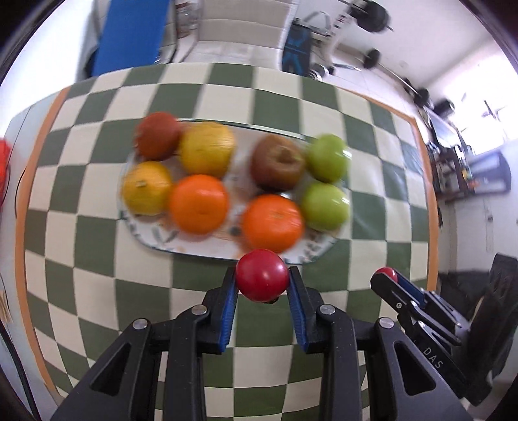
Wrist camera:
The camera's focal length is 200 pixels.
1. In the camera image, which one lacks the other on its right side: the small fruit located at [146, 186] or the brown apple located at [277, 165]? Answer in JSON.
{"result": "the brown apple"}
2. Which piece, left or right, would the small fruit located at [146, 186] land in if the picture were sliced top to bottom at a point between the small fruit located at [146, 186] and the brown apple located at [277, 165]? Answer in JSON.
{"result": "left"}
